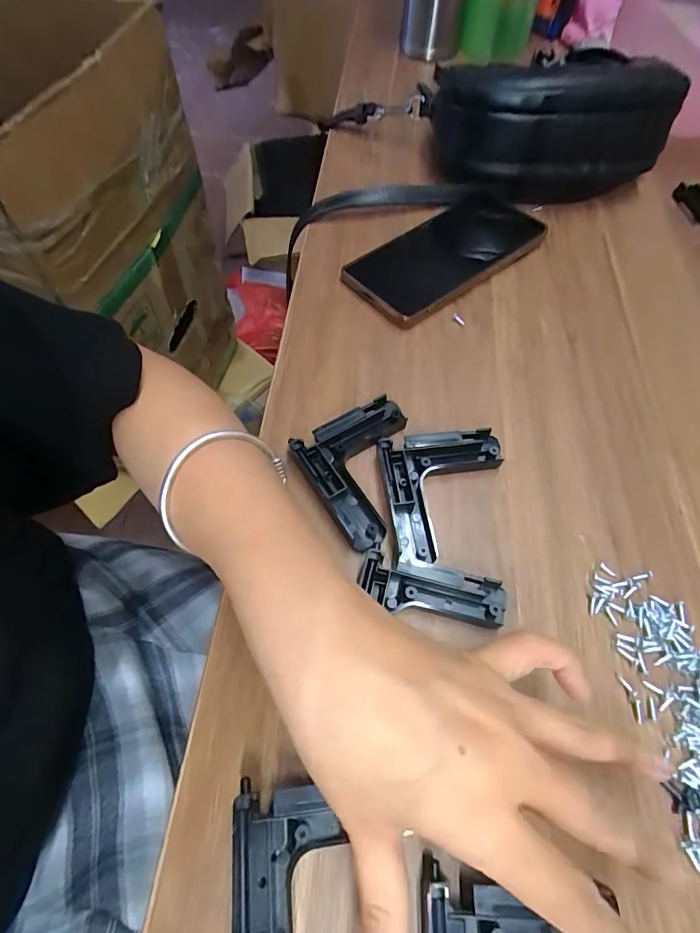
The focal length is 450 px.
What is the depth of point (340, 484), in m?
0.26
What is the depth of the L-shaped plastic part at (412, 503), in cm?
25.5
